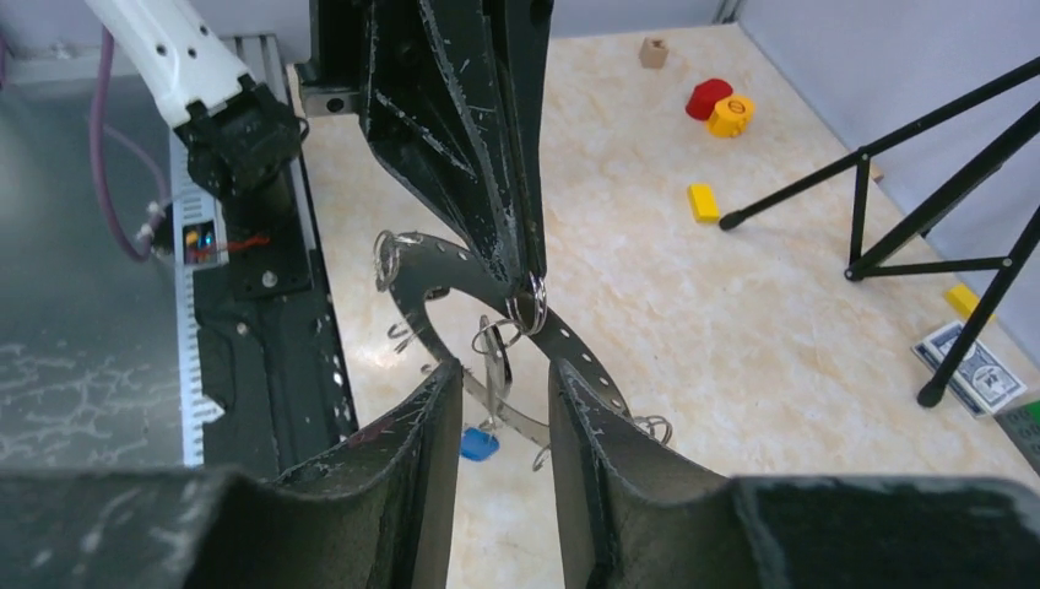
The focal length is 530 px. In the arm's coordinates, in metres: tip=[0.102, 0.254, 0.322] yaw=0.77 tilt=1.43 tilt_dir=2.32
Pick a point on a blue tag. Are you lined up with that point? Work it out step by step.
Blue tag: at (478, 448)
Where the gripper would land if lowered straight down: (453, 538)
Gap right in the image ≈ 0.017 m
Gap up in the image ≈ 0.070 m
Image right, in the arm's axes = (cos(yaw), sin(yaw)) = (cos(0.77), sin(0.77)) = (0.718, 0.696)
Image up, in the arm's axes = (-sin(yaw), cos(yaw)) = (-0.696, 0.718)
Move = gap right × image right + gap up × image up = 0.017 × (0.718, 0.696) + 0.070 × (-0.696, 0.718) = (-0.037, 0.062) m
Goal = tip + move = (0.102, 0.254) + (-0.037, 0.062) = (0.065, 0.316) m
Length of the move = √((-0.037)² + 0.062²) = 0.072 m
Lined up (within 0.02 m)? 0.072 ≥ 0.02, so no
